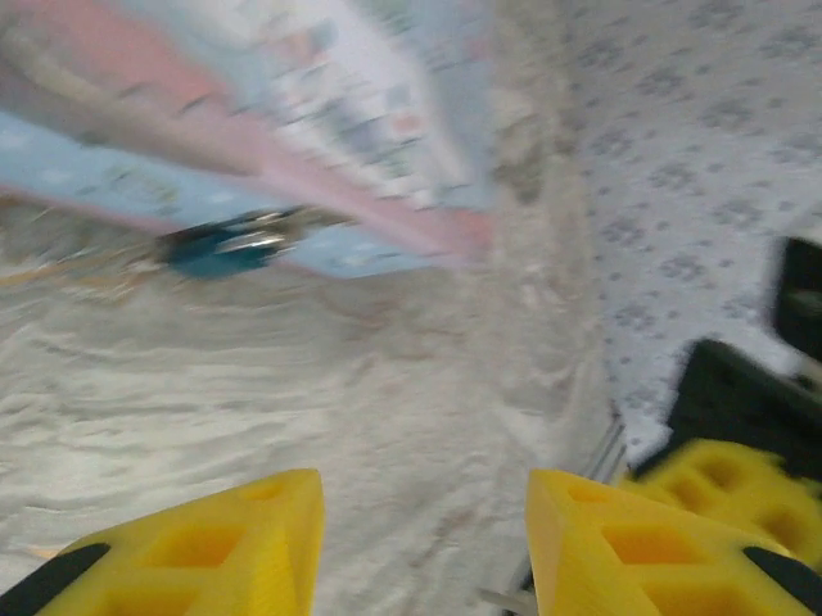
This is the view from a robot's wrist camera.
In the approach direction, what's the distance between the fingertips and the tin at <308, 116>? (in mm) approximately 69 millimeters
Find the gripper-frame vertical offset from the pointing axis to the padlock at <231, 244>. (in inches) 0.9 inches up
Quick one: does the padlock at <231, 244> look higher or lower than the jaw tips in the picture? higher
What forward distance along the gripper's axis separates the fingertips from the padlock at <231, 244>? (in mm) approximately 82 millimeters
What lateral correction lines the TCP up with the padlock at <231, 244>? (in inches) 2.4 inches left
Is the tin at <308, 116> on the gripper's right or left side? left
